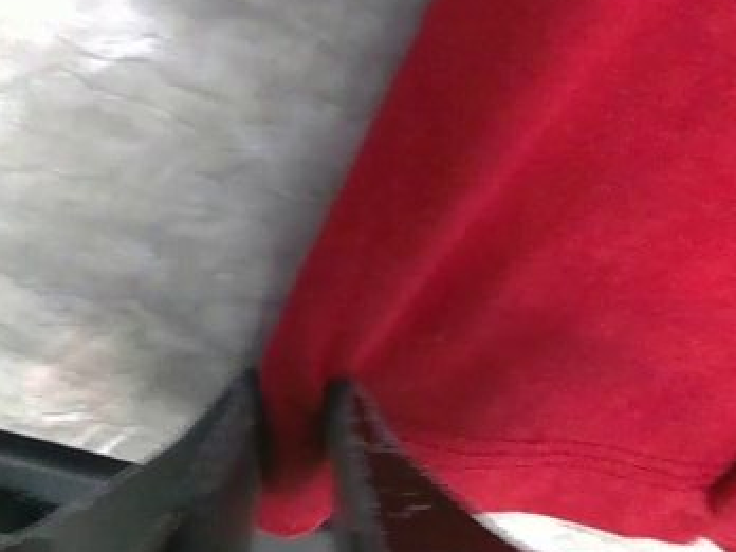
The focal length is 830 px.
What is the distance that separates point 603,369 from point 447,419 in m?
0.030

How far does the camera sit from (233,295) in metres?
0.132

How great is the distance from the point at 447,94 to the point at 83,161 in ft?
0.163

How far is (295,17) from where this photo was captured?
4.00 inches

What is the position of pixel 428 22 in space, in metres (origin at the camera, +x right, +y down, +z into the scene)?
(0.007, -0.031, 0.103)

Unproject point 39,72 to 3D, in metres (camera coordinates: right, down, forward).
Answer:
(-0.041, -0.025, 0.102)

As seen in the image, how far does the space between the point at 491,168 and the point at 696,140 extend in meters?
0.031

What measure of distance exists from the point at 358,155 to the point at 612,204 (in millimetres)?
39

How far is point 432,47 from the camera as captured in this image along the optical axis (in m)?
0.104

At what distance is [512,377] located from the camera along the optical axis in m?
0.148

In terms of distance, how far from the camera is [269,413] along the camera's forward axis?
0.142 meters

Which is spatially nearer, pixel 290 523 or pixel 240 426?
pixel 240 426

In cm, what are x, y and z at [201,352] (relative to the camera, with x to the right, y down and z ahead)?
(-2.8, 1.3, 14.0)

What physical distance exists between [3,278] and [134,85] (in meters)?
0.040

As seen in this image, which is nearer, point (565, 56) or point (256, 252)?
point (565, 56)

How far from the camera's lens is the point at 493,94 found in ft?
0.346

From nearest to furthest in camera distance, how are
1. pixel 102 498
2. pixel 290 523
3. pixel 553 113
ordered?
1. pixel 102 498
2. pixel 553 113
3. pixel 290 523

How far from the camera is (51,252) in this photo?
121 mm

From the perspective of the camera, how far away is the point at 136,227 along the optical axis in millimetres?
120

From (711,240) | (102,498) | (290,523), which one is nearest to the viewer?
(102,498)

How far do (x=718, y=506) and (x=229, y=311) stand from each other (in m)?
0.116

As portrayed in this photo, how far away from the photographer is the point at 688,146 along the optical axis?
11.9 centimetres
